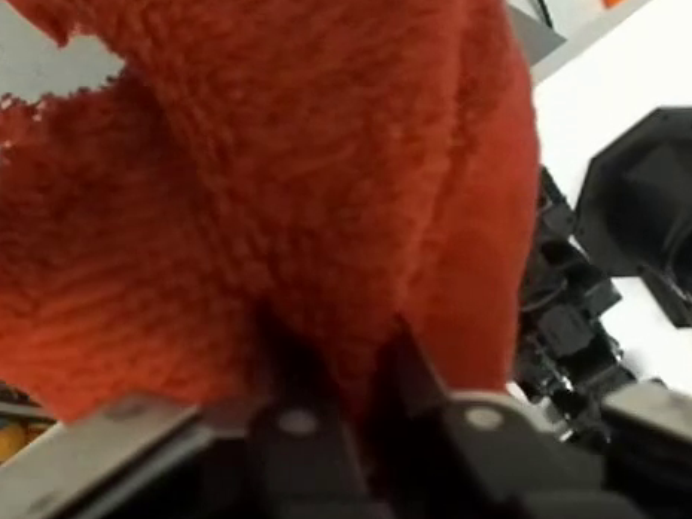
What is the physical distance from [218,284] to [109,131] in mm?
32

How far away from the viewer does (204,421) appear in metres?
0.125

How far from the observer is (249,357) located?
150 mm

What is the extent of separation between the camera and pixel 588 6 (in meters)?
1.576

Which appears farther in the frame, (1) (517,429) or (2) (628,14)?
(2) (628,14)

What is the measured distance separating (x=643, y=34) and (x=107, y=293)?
29.95 inches

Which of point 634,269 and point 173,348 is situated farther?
point 634,269

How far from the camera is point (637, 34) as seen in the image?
33.56 inches

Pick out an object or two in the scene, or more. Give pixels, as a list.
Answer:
- towel (268, 72)

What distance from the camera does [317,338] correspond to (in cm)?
14.9

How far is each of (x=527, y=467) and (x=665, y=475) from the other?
0.018 m

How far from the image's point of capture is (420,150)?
151mm

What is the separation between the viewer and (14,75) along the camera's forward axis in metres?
1.294

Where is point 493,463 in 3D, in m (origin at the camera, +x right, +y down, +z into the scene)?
(0.015, 0.022, 0.120)

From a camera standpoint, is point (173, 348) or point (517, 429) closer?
point (517, 429)

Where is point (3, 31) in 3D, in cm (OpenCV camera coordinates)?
(-40.8, -27.5, 126.2)

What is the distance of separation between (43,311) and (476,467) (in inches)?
2.75

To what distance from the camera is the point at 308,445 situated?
0.119 metres
